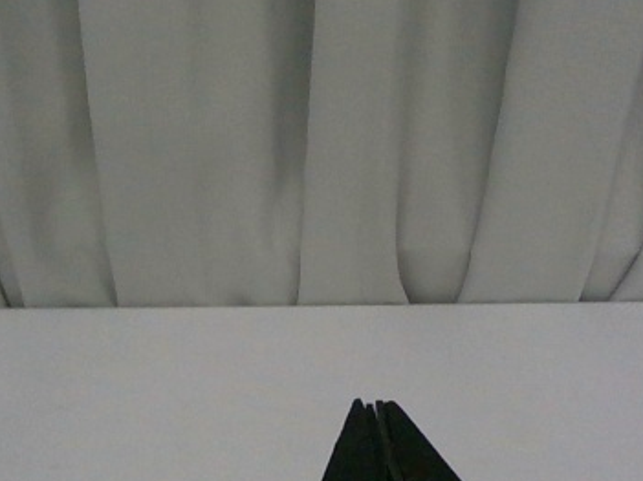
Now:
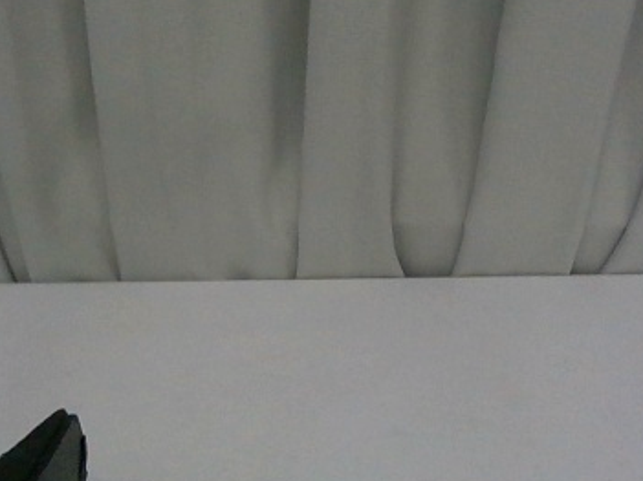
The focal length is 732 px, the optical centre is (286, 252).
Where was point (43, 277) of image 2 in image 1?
[37, 302]
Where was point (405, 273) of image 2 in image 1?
[410, 300]
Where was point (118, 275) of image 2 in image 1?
[114, 301]
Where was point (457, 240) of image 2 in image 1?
[463, 266]
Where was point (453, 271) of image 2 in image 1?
[459, 298]
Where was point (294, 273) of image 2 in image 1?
[295, 299]
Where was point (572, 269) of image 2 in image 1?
[581, 296]
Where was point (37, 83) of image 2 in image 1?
[31, 105]
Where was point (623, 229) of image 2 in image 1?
[635, 255]
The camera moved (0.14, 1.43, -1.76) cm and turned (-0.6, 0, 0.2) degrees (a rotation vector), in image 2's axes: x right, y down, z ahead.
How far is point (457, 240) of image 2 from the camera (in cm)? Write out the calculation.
Same point in image 1: (463, 266)
Lens distortion: small
Corrected for the turn = (463, 266) rotated by (0.6, 0, -0.2) degrees = (463, 258)
Parallax in y = 258 − 240 = 18 px
Pixels from centre = 258 − 252 = 6 px
Depth = (focal length × move down − pixels from centre × move ahead) ÷ parallax = (732 × 1.43 − 6 × (-1.76)) ÷ 18 = (1046.76 − (-10.56)) ÷ 18 = 1057.32 ÷ 18 = 58.7 cm
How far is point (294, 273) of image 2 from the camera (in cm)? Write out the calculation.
Same point in image 1: (295, 299)
Lens distortion: small
Corrected for the turn = (295, 299) rotated by (0.6, 0, -0.2) degrees = (295, 291)
Parallax in y = 291 − 273 = 18 px
Pixels from centre = 291 − 252 = 39 px
Depth = (focal length × move down − pixels from centre × move ahead) ÷ parallax = (732 × 1.43 − 39 × (-1.76)) ÷ 18 = (1046.76 − (-68.64)) ÷ 18 = 1115.4 ÷ 18 = 62.0 cm
